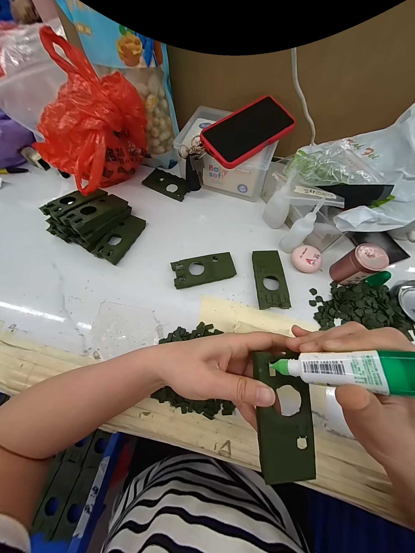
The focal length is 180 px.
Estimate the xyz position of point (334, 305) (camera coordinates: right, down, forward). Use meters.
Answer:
(0.201, 0.046, 0.293)

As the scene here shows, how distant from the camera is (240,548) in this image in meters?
0.179

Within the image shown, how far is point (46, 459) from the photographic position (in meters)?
0.209

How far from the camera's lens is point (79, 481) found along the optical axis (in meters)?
0.378

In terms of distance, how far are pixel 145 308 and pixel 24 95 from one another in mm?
482

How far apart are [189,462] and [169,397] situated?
0.125 metres

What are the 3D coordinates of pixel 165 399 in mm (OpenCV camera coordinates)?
(-58, 167, 251)

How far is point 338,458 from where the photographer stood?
22.5 cm

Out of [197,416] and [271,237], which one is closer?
[197,416]

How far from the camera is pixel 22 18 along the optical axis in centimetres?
70.2

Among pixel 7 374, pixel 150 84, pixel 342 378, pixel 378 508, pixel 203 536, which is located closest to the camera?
pixel 342 378

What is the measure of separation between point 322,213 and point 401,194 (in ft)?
0.339

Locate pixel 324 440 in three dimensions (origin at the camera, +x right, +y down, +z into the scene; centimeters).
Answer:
(14.7, 20.5, 23.2)

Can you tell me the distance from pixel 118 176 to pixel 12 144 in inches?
9.71

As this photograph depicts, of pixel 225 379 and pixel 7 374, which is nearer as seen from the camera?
pixel 225 379

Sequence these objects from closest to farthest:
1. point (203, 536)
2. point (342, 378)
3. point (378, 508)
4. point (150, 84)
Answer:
point (342, 378) → point (203, 536) → point (378, 508) → point (150, 84)

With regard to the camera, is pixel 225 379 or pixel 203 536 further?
pixel 203 536

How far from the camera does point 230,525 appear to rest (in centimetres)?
19.4

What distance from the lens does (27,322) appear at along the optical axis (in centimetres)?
29.6

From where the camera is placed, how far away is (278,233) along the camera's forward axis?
0.350m

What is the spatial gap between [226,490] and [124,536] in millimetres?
127

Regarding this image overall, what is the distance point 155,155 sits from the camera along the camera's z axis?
40.5 cm

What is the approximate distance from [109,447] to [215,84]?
731 mm
